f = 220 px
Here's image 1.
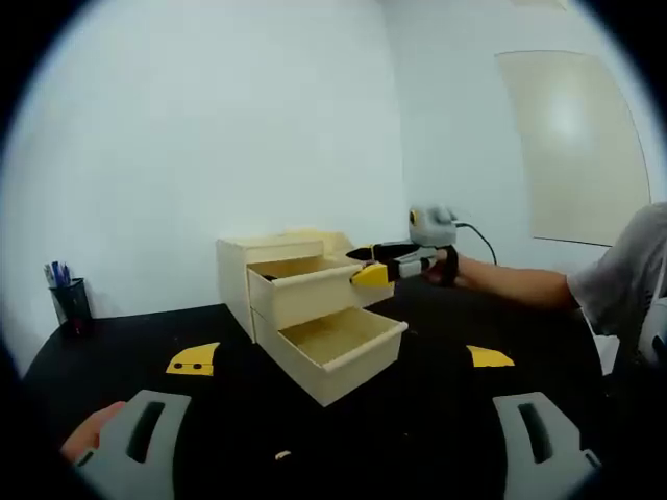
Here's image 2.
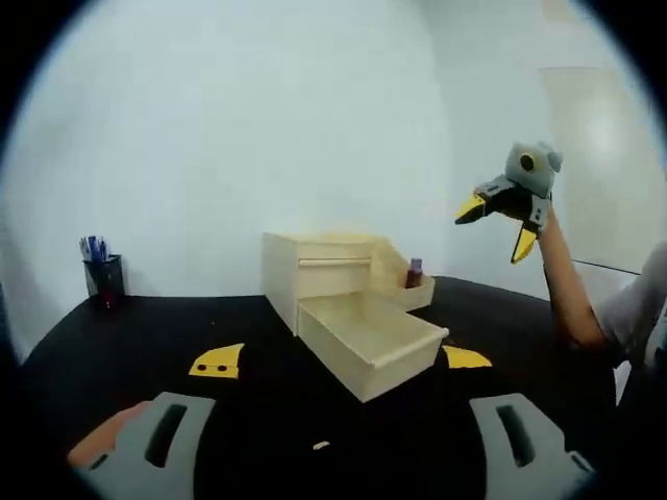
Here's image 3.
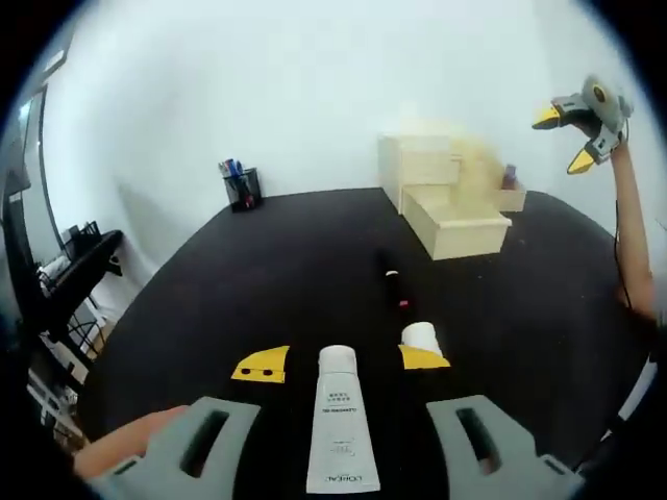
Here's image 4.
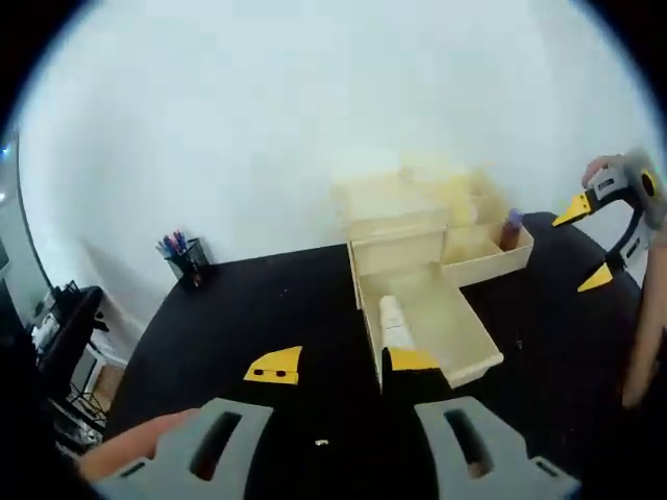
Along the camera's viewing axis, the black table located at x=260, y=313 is 35 centimetres out.
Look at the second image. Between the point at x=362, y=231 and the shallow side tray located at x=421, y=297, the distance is 25 centimetres.
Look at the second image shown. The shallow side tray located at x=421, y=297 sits 47 centimetres from the camera.
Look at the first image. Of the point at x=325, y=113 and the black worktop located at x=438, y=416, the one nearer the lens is the black worktop located at x=438, y=416.
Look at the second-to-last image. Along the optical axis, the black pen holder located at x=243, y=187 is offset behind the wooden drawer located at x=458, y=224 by 26 centimetres.
